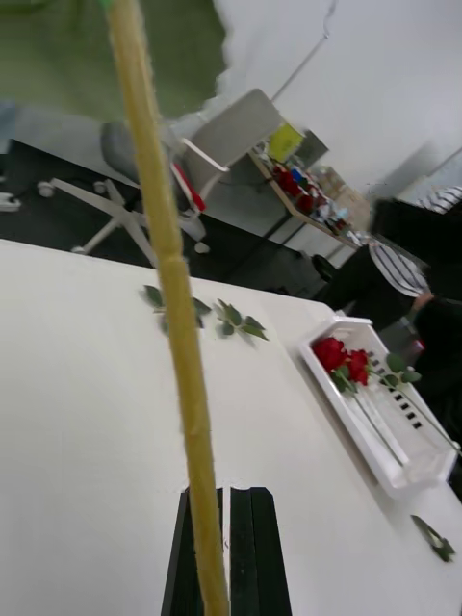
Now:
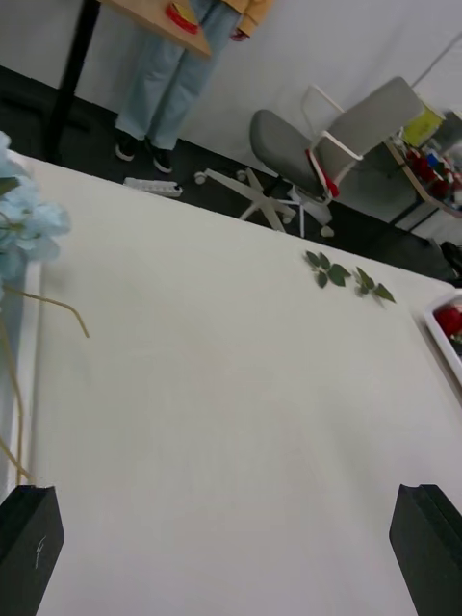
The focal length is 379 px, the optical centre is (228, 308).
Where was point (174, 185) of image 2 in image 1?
[8, 197]
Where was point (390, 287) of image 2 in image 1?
[261, 318]
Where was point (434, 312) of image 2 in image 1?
[312, 344]
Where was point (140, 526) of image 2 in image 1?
out of view
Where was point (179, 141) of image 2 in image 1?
[17, 144]
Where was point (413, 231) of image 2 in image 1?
[286, 244]
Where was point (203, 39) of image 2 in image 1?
out of view
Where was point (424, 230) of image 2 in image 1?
[296, 243]
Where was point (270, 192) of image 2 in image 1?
[133, 205]
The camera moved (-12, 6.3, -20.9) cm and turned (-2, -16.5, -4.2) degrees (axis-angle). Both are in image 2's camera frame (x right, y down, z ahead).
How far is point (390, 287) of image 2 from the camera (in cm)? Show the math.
In image 1: (261, 318)
Lens distortion: small
With the camera's turn undone = (261, 318) rotated by (2, 16.5, 4.2) degrees = (377, 312)
Parallax in y = 312 − 287 = 25 px
Pixels from centre = 312 − 308 = 4 px
Depth = (focal length × move down − pixels from centre × move ahead) / parallax = (379 × 6.3 − 4 × (-20.9)) / 25 = (2387.7 − (-83.6)) / 25 = 2471.3 / 25 = 98.9 cm
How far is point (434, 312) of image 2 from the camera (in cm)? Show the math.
In image 1: (312, 344)
Lens distortion: small
With the camera's turn undone = (312, 344) rotated by (2, 16.5, 4.2) degrees = (435, 345)
Parallax in y = 345 − 312 = 33 px
Pixels from centre = 345 − 308 = 37 px
Depth = (focal length × move down − pixels from centre × move ahead) / parallax = (379 × 6.3 − 37 × (-20.9)) / 33 = (2387.7 − (-773.3)) / 33 = 3161 / 33 = 95.8 cm
